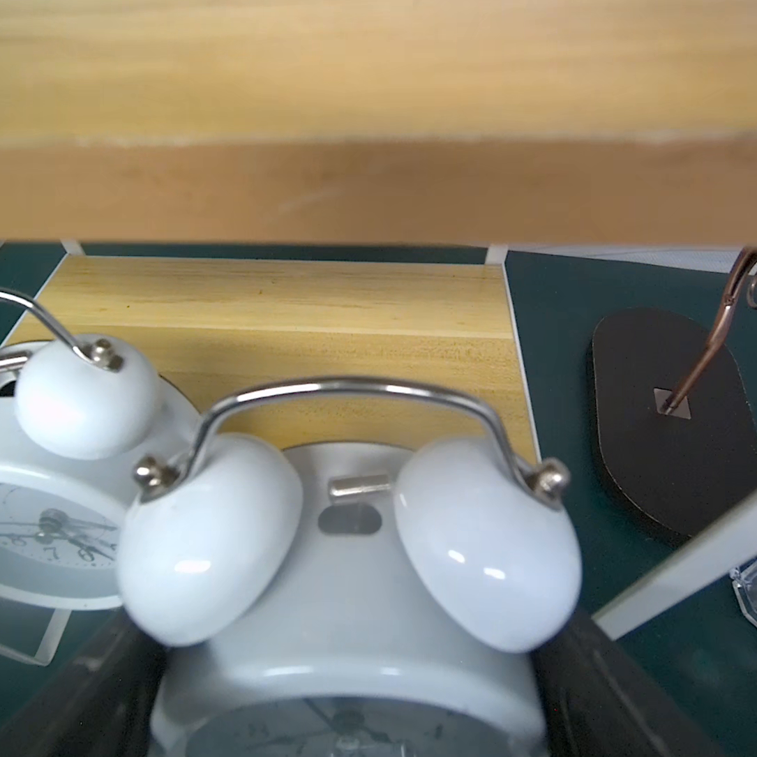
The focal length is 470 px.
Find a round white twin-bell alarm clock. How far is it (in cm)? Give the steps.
Pixel: (353, 582)
Edges: (119, 582), (580, 582)
Size in pixels = 580 - 119 = 461 px
Real size ≈ 7.5 cm
Distance from the camera = focal length × real size / size in pixels = 470 × 7.5 / 461 = 7.6 cm
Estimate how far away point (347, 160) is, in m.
0.056
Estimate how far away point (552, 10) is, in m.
0.063
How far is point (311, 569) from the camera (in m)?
0.080
